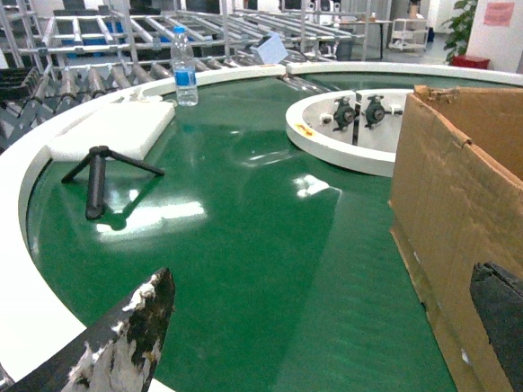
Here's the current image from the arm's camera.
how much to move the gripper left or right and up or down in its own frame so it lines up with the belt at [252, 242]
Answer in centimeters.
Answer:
left: 6.8cm; down: 24.1cm
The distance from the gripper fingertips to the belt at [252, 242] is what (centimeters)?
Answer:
41.0cm
